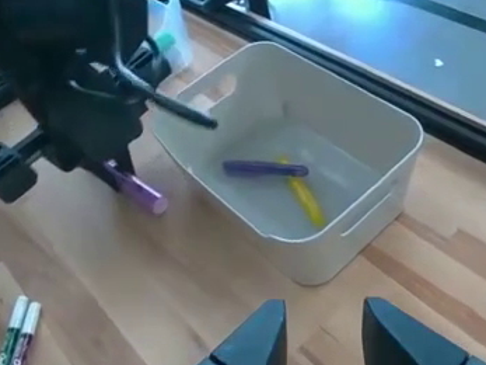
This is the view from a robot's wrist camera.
Query: Which should a helper touch first if told to work through the objects from left to right in this photo, the pink-and-white marker near (27,334) or the yellow marker near (303,194)?
Result: the pink-and-white marker
Query: Wedging a spacer between the pink-and-white marker near (27,334) and the purple marker near (135,188), should it be placed just right or left of the pink-and-white marker near (27,334) in the image?
Result: right
Query: A caption banner slides in from one edge of the photo. From which edge, top or bottom, must it come to cover the pink-and-white marker near (27,334) before the purple marker near (135,188)?
Result: bottom
Query: To switch this shot from landscape to portrait, suppose you rotate it a quarter turn to the left, counterclockwise. Would the yellow marker near (303,194) then sit below or above the purple marker near (135,188)?
Result: above
Query: Scanning the photo bottom row first and moving up, which gets encountered later, the purple marker near (135,188) or the pink-and-white marker near (27,334)?
Result: the purple marker
